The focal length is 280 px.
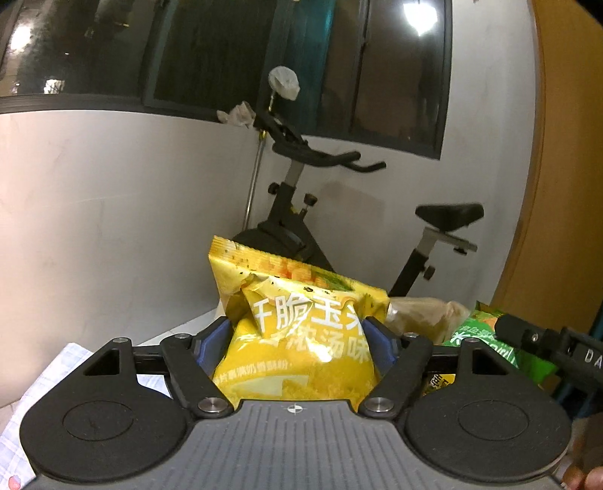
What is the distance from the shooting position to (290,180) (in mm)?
1113

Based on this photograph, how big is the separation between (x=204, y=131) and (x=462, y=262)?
1.264 m

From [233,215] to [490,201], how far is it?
1.228m

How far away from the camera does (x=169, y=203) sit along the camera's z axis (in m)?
1.093

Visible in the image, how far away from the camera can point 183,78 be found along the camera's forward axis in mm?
1062

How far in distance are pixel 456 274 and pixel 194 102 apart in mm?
1434

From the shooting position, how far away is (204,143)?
1167mm

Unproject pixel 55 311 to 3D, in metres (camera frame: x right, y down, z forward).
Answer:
(-0.845, 0.202, 0.719)

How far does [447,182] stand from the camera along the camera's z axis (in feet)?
3.404

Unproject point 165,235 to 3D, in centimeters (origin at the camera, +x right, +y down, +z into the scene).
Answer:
(-54.9, -8.0, 111.2)

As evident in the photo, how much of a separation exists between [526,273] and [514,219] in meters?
0.578

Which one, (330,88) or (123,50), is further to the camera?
(330,88)

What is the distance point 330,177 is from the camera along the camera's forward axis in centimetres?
132.5

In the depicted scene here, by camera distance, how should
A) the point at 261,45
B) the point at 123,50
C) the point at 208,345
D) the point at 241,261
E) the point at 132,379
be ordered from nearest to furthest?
the point at 132,379 → the point at 208,345 → the point at 241,261 → the point at 123,50 → the point at 261,45

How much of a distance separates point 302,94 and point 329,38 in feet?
1.431

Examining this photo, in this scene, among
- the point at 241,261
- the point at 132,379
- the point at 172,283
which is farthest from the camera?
the point at 172,283

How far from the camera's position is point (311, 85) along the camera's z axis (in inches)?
56.94

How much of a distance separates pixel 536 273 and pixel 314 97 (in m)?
1.428

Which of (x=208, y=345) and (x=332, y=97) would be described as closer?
(x=208, y=345)

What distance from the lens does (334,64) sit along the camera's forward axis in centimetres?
134.2

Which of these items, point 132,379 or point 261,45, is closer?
point 132,379

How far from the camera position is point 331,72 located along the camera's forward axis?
136.4 centimetres

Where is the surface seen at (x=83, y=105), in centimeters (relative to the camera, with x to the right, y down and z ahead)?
(-75.2, -53.0, 69.1)
